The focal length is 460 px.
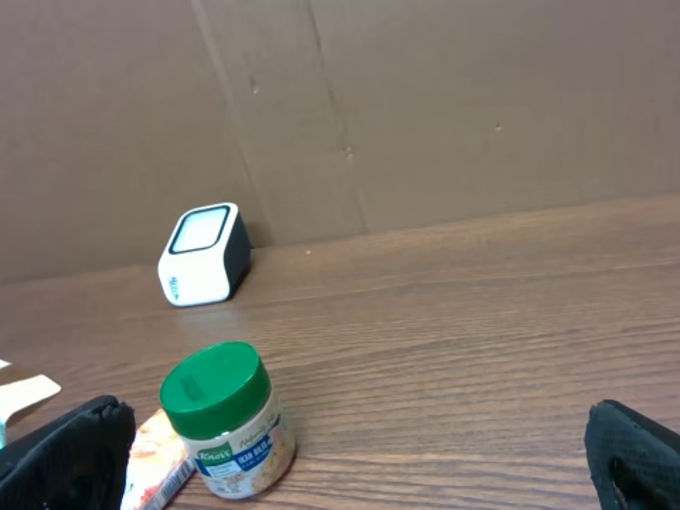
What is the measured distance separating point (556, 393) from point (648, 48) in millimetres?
401

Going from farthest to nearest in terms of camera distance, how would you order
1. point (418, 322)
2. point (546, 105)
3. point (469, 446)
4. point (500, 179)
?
point (500, 179)
point (546, 105)
point (418, 322)
point (469, 446)

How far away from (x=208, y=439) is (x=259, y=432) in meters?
0.031

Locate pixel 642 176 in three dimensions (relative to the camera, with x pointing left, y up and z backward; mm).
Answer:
(-369, 96, -534)

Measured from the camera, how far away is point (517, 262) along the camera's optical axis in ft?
1.572

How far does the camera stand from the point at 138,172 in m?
0.715

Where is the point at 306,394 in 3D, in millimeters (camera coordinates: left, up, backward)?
(27, -116, -384)

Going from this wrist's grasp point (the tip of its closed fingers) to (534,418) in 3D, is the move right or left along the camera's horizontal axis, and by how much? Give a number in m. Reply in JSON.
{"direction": "right", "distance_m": 0.125}

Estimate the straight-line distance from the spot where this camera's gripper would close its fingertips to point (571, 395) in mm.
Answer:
271

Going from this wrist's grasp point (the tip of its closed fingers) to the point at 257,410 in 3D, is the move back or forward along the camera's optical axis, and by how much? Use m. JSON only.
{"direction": "forward", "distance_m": 0.195}

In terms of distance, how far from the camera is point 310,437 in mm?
342

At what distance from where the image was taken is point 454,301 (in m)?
0.448

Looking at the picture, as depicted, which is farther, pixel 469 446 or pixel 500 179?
pixel 500 179

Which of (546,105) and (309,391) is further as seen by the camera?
(546,105)

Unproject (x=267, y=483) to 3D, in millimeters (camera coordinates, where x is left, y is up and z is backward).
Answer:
(47, -150, -305)

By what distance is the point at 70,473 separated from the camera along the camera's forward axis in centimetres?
7.9

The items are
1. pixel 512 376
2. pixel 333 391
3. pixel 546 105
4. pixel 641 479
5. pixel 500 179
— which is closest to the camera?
pixel 641 479

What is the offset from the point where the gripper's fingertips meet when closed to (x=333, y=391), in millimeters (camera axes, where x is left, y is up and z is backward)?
(10, -78, -284)

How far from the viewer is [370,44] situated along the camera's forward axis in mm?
540

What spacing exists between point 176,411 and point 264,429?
0.055 m

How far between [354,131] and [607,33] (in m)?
0.305

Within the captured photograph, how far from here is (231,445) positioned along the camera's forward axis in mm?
285

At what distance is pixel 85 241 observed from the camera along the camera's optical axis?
82.0 cm

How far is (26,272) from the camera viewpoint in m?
0.905

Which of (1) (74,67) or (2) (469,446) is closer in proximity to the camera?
(2) (469,446)

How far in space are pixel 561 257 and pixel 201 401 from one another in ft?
1.236

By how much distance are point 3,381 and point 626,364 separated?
58.5cm
